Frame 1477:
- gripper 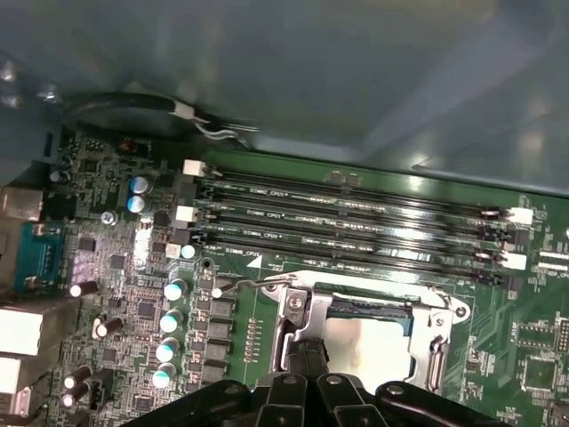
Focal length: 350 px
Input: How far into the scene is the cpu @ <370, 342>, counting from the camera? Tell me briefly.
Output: I'd estimate 166 millimeters.
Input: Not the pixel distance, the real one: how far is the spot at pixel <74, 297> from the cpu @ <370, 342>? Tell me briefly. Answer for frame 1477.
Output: Looks like 144 millimeters.
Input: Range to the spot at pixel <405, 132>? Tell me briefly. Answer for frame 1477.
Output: The spot at pixel <405, 132> sits about 119 millimeters away.
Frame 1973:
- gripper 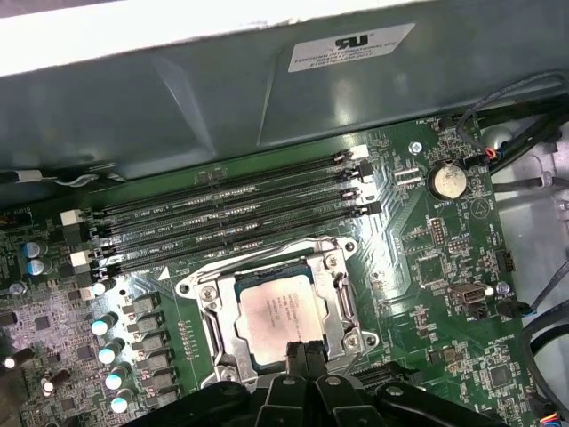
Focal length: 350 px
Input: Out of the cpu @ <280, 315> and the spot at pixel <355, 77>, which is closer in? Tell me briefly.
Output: The spot at pixel <355, 77>, by the look of it.
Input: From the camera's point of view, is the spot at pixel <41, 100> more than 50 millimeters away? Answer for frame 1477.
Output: Yes.
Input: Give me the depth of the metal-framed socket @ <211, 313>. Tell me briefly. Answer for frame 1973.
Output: The metal-framed socket @ <211, 313> sits about 190 millimeters away.
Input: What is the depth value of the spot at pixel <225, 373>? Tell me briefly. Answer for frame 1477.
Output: Around 173 millimeters.
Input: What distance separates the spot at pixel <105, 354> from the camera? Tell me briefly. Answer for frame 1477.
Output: Roughly 171 millimeters from the viewpoint.
